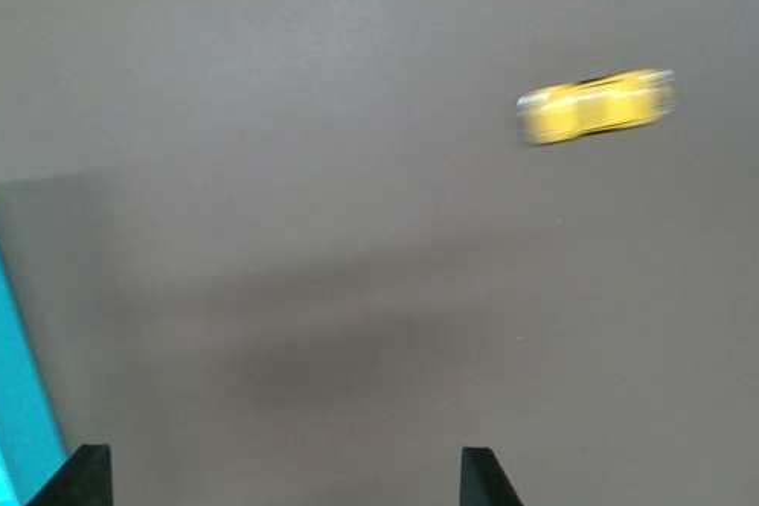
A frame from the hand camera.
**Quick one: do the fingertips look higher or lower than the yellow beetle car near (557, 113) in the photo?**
Lower.

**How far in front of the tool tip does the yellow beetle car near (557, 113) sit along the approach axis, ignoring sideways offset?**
36.0 cm.

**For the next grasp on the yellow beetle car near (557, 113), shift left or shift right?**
Right.

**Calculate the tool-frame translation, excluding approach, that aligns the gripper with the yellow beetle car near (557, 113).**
Right 21.0 cm, then up 13.5 cm.

